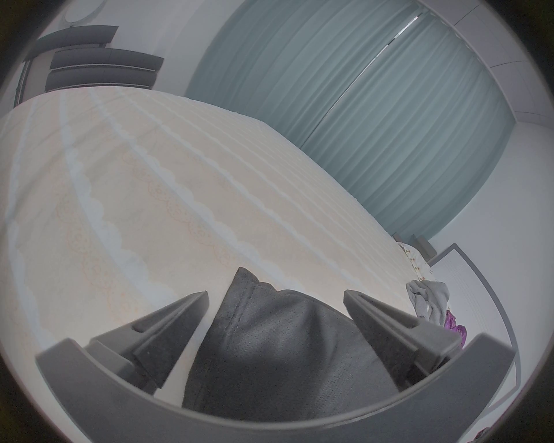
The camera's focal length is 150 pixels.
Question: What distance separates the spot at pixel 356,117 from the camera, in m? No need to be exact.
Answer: 1.02

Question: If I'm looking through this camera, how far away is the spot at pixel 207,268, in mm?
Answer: 99

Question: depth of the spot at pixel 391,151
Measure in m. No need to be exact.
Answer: 1.04

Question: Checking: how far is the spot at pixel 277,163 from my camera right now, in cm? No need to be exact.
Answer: 38

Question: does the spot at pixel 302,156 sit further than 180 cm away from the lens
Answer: no

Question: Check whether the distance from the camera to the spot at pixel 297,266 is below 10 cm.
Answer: no

